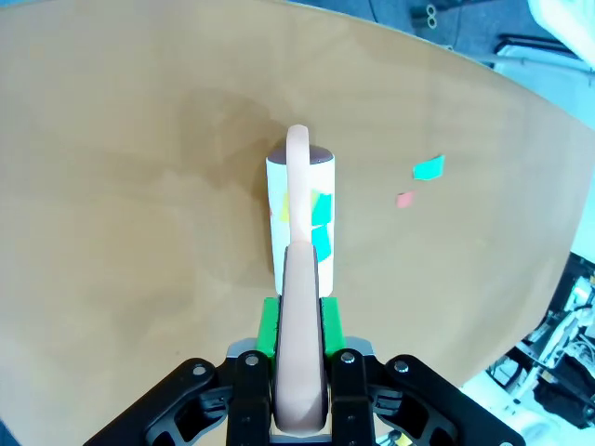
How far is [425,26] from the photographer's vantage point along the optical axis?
44.08 inches

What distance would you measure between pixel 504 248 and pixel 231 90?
45.6 centimetres

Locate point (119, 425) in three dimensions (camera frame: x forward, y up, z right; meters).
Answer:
(0.070, -0.052, -0.047)

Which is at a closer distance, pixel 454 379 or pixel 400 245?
pixel 400 245

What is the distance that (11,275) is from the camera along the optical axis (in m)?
0.160

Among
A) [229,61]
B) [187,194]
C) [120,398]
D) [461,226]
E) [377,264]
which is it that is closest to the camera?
[229,61]

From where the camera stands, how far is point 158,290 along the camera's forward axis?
216 millimetres

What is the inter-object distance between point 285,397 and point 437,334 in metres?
0.408

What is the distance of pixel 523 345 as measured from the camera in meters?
1.621

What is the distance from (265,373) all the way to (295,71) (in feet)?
0.596

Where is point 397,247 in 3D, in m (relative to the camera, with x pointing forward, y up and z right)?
(0.315, -0.019, 0.097)

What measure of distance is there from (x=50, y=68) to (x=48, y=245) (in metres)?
0.106

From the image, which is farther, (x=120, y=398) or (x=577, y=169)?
(x=577, y=169)

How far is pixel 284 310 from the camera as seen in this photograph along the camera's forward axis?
0.124 metres

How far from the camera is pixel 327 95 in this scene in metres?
0.221

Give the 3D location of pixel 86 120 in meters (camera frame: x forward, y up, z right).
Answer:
(0.156, 0.060, -0.117)

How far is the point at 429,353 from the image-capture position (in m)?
0.446

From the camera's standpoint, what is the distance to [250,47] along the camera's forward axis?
184mm

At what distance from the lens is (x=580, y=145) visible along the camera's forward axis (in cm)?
51.6

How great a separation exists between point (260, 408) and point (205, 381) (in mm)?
20

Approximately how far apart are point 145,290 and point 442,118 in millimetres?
288

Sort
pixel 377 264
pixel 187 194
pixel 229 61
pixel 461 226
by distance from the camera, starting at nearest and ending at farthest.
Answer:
pixel 229 61
pixel 187 194
pixel 377 264
pixel 461 226

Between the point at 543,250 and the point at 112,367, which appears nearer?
the point at 112,367
